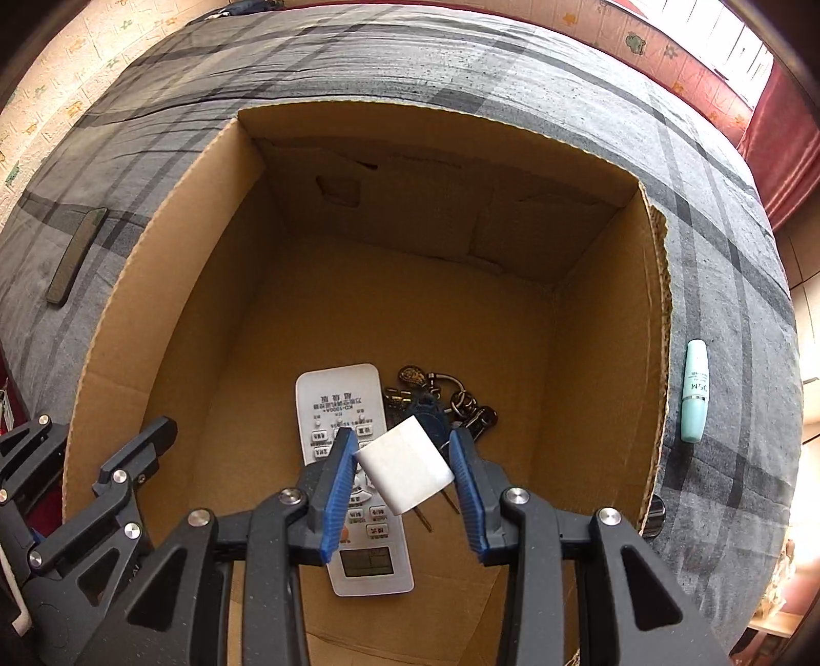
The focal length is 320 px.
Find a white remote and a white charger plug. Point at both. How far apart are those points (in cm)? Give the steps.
White remote: pixel (353, 563), depth ≈ 14.7 cm
White charger plug: pixel (405, 469), depth ≈ 10.6 cm
Difference in the image plane ≈ 8.1 cm
Depth difference = 14.7 - 10.6 = 4.1 cm
Distance = sqrt(difference in the image plane^2 + depth difference^2) = sqrt(8.1^2 + 4.1^2) = 9.1 cm
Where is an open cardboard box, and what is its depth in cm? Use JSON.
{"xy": [169, 307], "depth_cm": 12.0}
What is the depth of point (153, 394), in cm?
12.3
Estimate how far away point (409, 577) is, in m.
0.14
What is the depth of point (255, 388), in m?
0.19
